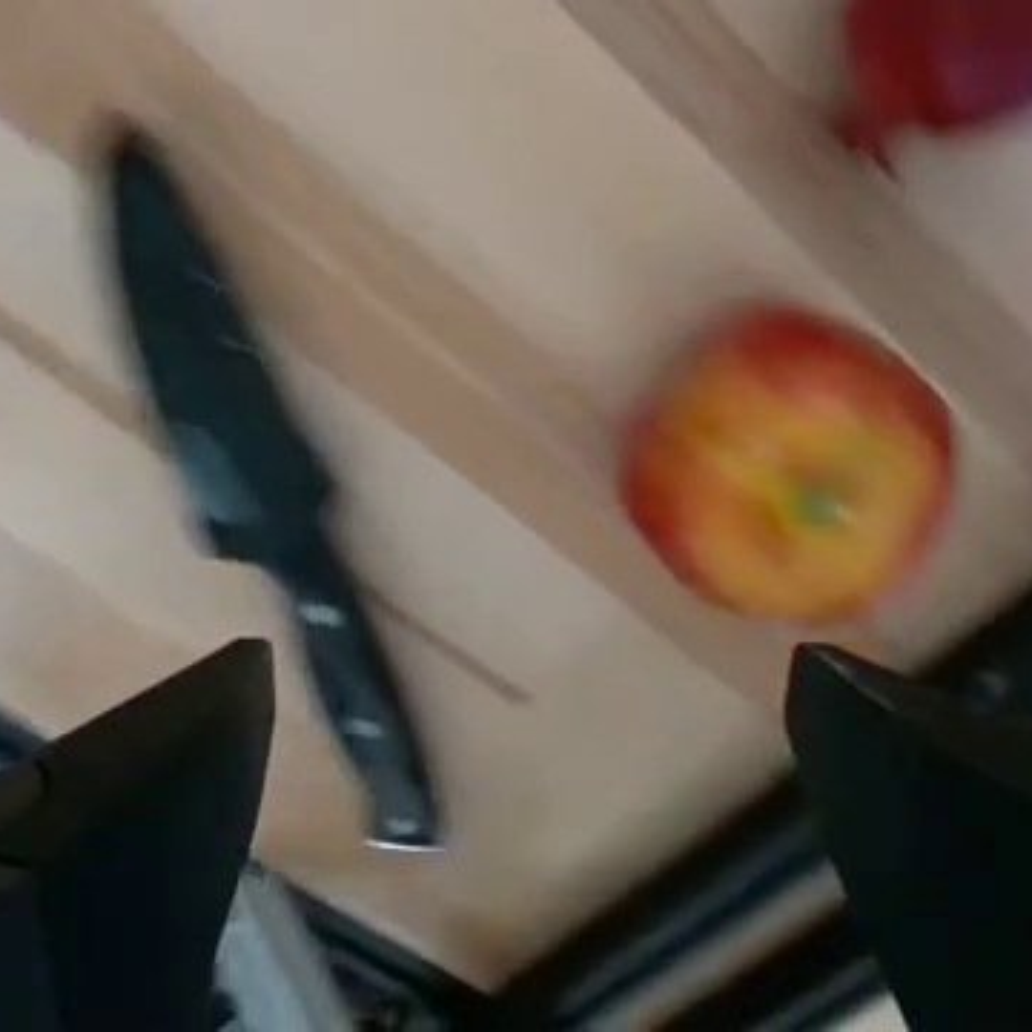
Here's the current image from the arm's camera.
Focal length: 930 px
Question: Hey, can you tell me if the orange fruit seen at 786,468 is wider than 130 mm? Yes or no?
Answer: no

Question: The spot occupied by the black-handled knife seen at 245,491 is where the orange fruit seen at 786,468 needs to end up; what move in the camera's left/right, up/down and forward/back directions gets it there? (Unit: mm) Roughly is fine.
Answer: left: 106 mm / down: 3 mm / forward: 45 mm

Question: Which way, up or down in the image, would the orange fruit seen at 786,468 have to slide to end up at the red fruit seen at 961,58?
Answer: up

